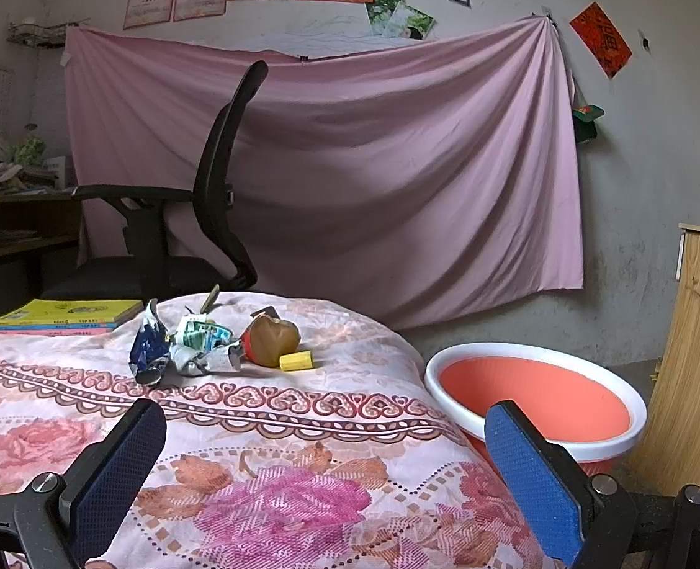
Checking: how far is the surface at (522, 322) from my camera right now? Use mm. 1420 mm
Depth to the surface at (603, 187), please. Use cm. 137 cm
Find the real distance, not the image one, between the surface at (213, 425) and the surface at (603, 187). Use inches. 68 in
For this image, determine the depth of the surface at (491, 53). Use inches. 46 in
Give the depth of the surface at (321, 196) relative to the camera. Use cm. 117 cm
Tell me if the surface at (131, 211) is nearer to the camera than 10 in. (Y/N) N
